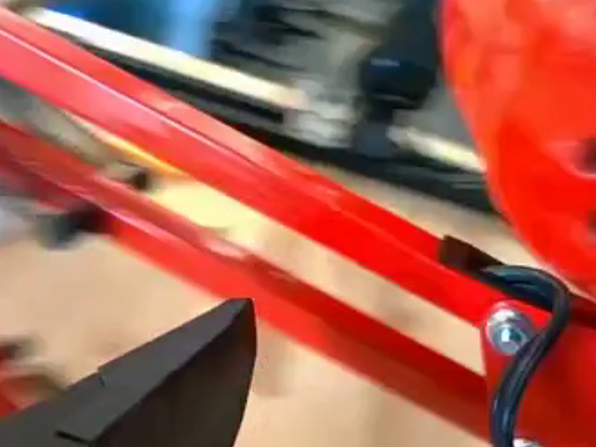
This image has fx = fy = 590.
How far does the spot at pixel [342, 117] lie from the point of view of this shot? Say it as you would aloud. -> sixty-seven centimetres
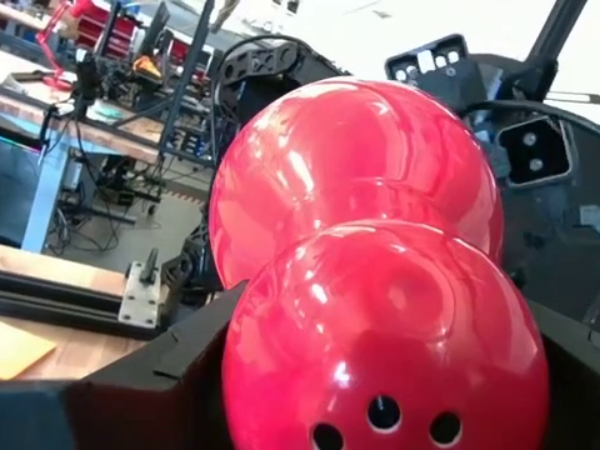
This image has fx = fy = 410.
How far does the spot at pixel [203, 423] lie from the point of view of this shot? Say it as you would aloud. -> seven centimetres
